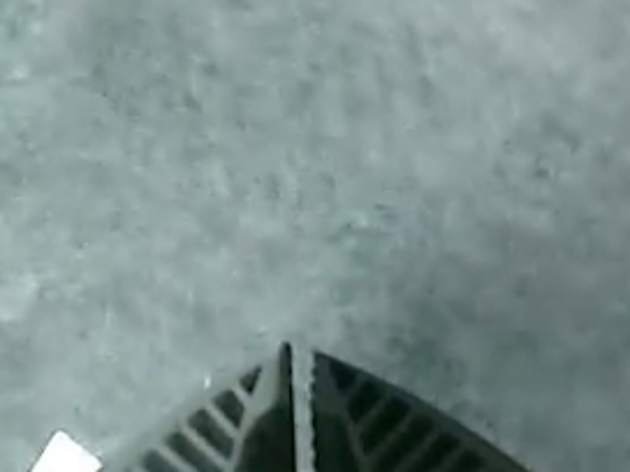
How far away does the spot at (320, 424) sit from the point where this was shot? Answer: 0.120 meters.
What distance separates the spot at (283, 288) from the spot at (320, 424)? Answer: 0.044 meters.
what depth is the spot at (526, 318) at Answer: 0.161 meters.
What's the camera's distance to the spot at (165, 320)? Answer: 0.162 meters.
